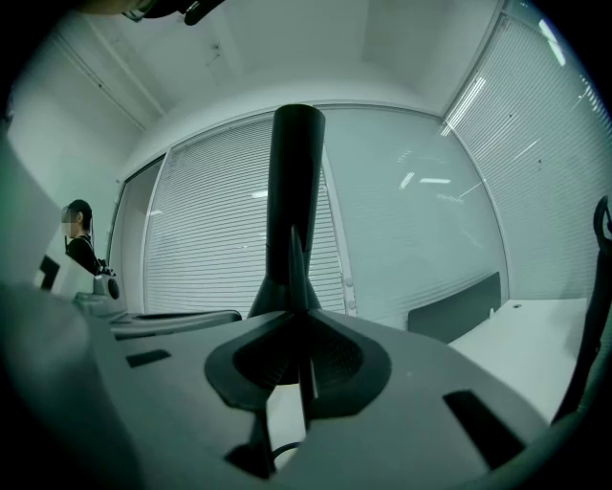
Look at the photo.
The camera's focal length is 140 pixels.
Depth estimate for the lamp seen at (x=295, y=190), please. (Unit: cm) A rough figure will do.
About 11 cm.
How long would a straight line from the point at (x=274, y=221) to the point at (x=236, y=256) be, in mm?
About 607 mm.
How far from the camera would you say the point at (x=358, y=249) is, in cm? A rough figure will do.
About 59 cm.
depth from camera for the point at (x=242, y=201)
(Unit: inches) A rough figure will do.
About 28 in.
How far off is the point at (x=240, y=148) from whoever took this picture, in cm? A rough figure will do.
About 79 cm.
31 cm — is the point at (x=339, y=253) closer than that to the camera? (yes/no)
No.
